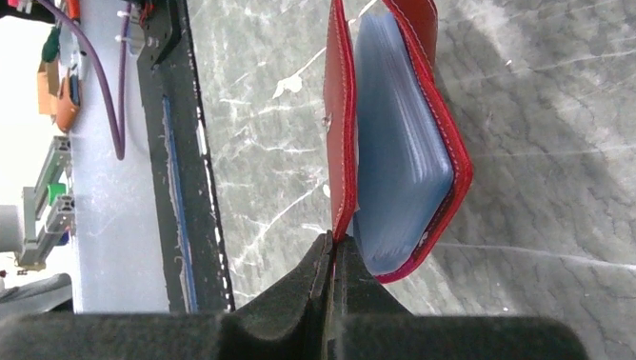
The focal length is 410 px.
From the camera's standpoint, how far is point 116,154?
1.826 feet

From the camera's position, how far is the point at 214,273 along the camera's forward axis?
0.359 m

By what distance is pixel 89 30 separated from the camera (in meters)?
0.727

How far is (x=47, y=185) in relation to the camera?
0.909 metres

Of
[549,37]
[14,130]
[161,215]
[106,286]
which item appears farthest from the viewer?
[14,130]

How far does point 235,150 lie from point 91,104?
18.98 inches

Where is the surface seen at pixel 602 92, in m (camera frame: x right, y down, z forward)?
(0.103, -0.032, 0.141)

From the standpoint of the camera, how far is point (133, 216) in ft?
1.709

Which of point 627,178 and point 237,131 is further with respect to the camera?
point 237,131

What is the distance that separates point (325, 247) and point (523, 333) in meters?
0.098

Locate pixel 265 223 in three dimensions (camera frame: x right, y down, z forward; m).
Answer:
(-0.038, 0.032, 0.304)

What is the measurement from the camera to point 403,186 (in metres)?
0.135

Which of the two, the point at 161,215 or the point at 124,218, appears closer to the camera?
the point at 161,215

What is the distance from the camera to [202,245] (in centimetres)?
38.1

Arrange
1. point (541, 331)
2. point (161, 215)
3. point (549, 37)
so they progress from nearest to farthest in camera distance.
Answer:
point (541, 331) < point (549, 37) < point (161, 215)

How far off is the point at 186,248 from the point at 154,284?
0.090 metres

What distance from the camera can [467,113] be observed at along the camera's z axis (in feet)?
0.599

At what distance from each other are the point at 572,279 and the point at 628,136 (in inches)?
2.16

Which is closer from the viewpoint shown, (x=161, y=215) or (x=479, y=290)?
(x=479, y=290)

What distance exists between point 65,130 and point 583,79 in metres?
0.875

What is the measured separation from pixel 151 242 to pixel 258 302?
41.9 centimetres

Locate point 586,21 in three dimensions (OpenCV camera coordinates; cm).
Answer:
(10.0, -5.9, 14.7)

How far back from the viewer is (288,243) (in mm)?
283
